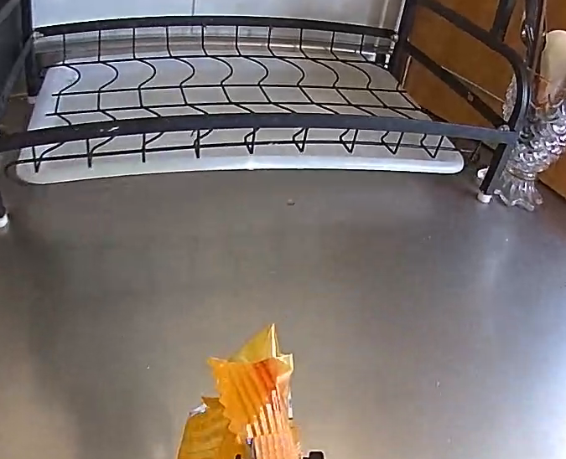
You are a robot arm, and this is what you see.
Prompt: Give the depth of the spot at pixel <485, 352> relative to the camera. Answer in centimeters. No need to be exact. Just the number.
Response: 31

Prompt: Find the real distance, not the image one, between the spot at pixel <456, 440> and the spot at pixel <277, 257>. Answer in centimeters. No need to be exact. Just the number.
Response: 17

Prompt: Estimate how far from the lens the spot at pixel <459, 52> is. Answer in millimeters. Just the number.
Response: 516

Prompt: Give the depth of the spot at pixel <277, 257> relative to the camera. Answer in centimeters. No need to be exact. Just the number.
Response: 35

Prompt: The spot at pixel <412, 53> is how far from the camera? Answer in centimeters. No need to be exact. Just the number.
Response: 54

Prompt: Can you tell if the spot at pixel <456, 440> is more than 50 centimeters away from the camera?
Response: no

